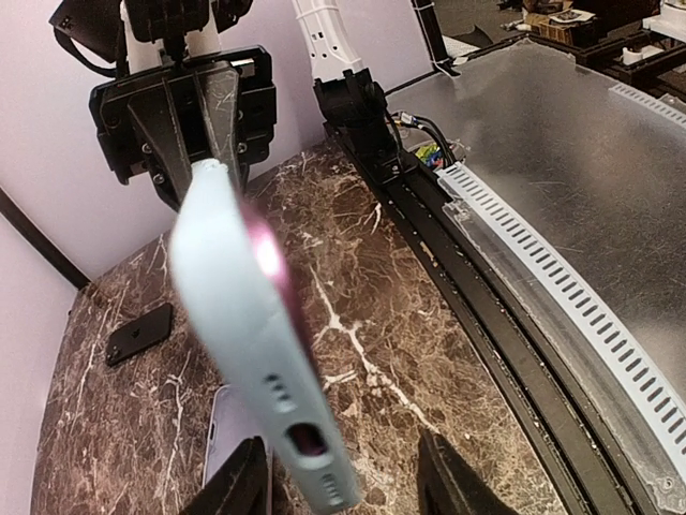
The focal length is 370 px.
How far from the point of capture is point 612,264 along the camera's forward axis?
289mm

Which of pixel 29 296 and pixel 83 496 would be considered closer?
pixel 83 496

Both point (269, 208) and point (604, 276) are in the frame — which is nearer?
point (604, 276)

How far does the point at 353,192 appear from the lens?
0.534 metres

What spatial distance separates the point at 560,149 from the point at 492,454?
0.392 metres

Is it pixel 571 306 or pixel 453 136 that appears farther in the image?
pixel 453 136

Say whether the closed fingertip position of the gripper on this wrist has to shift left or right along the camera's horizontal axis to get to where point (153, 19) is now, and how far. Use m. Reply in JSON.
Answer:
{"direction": "left", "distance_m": 0.079}

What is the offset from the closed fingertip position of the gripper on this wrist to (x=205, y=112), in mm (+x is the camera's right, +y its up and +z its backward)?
(-60, 119, -56)

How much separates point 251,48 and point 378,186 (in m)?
0.359

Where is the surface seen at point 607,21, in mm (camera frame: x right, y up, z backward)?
(2343, 2028, -2082)

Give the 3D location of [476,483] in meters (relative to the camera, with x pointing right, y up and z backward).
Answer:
(0.030, -0.047, -0.063)

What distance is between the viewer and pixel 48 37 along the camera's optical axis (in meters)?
0.466

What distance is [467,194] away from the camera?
0.435 meters

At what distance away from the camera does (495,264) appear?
35.1 centimetres

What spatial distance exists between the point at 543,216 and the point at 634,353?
0.184 m

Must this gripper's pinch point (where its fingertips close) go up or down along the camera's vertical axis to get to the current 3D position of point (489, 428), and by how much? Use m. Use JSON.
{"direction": "down", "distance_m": 0.081}

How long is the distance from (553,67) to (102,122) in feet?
2.463

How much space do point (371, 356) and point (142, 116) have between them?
0.284 meters

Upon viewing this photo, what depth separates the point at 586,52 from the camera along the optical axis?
0.520m

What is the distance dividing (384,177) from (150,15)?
0.426m

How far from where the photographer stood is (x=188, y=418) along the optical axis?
0.376 m

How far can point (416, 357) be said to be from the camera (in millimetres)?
325

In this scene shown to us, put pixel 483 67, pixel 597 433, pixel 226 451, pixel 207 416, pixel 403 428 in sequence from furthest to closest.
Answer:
1. pixel 483 67
2. pixel 207 416
3. pixel 226 451
4. pixel 403 428
5. pixel 597 433

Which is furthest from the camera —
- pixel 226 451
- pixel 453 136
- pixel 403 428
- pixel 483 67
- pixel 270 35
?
pixel 483 67

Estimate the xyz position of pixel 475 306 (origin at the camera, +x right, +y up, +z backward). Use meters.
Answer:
(0.135, -0.046, -0.333)

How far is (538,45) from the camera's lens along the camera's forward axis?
0.649 meters

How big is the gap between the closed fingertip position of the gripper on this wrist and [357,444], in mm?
225
